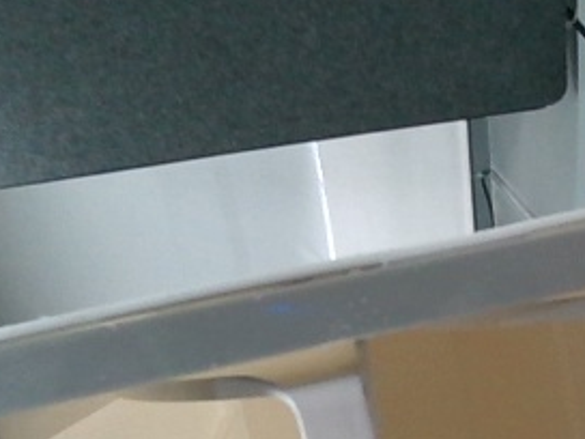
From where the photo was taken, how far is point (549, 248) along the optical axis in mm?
129

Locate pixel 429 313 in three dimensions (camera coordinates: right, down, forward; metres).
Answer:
(0.021, 0.014, 0.127)

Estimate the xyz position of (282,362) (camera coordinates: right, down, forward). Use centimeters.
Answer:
(-0.1, 2.3, 13.3)

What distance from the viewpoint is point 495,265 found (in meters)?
0.128

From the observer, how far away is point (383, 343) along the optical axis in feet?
0.505

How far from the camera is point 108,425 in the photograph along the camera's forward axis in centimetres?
21.6

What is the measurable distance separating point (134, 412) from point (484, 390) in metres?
0.109

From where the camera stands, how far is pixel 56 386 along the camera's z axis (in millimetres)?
130

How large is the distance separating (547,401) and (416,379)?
1.24 inches

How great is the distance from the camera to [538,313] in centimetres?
13.9

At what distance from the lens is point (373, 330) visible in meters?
0.128

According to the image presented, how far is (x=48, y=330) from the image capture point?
131 mm

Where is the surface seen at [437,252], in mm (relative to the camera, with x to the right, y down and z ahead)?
(23, 5, 129)

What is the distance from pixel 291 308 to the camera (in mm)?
128
